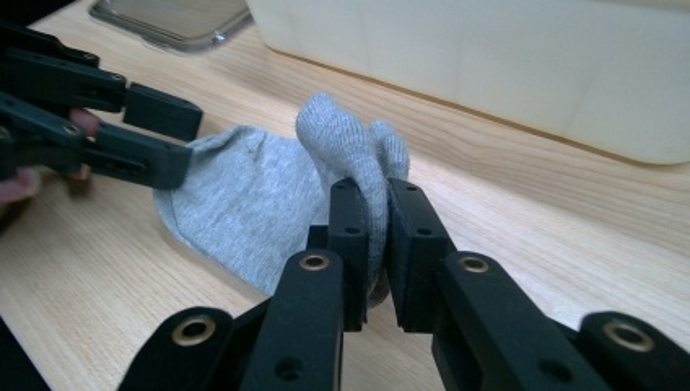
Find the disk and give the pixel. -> No disk visible
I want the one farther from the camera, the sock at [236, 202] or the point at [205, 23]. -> point at [205, 23]
